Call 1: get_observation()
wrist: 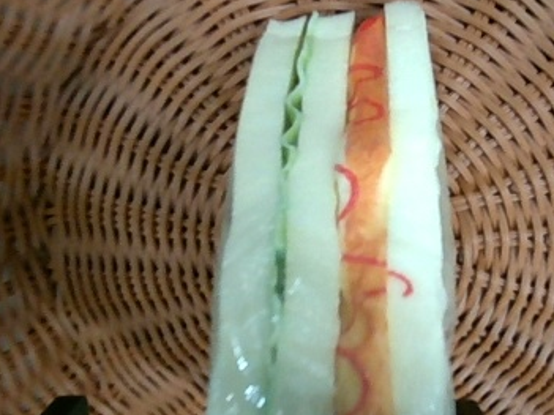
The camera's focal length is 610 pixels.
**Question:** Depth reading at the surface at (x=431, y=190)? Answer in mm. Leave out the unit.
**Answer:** 142

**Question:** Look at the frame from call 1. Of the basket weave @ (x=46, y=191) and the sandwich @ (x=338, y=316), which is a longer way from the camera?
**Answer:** basket weave

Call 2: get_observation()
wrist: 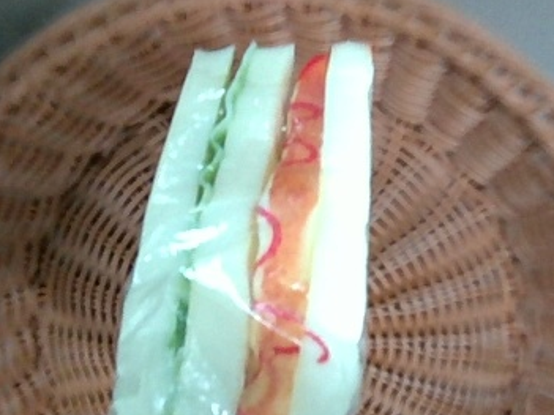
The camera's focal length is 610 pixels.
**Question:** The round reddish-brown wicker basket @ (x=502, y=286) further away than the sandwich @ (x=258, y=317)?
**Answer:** Yes.

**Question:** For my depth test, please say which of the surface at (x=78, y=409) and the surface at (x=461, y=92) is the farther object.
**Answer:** surface at (x=78, y=409)

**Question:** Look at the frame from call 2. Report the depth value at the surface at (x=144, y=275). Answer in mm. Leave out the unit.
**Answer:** 120

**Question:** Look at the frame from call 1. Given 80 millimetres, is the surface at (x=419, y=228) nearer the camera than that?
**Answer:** No.

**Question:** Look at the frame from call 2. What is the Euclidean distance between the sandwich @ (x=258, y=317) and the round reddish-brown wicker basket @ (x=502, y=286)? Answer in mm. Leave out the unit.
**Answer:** 176

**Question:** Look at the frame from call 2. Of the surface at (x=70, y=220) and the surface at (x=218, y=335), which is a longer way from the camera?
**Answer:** surface at (x=70, y=220)

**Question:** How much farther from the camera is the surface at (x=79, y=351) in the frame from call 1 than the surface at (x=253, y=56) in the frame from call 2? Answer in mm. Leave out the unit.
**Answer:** 80

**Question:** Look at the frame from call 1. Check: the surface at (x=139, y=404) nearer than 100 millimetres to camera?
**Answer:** No.

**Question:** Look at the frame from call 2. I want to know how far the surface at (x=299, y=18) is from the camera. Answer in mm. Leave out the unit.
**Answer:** 222

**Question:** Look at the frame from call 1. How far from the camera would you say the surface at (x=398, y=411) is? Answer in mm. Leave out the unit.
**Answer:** 116

